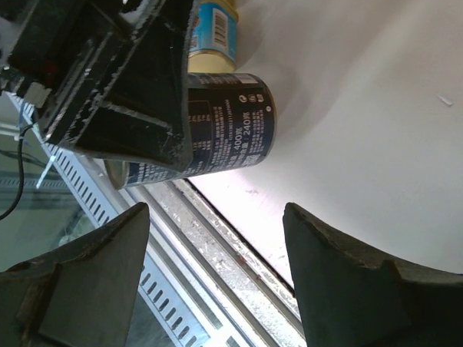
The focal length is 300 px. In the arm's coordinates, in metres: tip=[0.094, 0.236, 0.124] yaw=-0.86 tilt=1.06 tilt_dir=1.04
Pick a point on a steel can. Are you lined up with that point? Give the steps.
Steel can: pixel (231, 108)
Where the gripper would land if lowered vertically: (287, 203)
Gap right in the picture ~ -0.010 m
Gap up in the picture ~ 0.061 m
Picture right, in the arm's axes = (cos(yaw), sin(yaw)) = (cos(-0.86), sin(-0.86)) = (0.652, -0.758)
Picture up, in the arm's axes = (-sin(yaw), cos(yaw)) = (0.758, 0.652)
Move = gap right * picture right + gap up * picture up = -0.010 * (0.652, -0.758) + 0.061 * (0.758, 0.652) = (0.040, 0.047) m
New position = tip + move = (0.094, 0.236) + (0.040, 0.047) = (0.134, 0.283) m
Length of the move = sqrt(0.040**2 + 0.047**2) = 0.062 m
Lined up (within 0.02 m)? 0.062 >= 0.02, so no
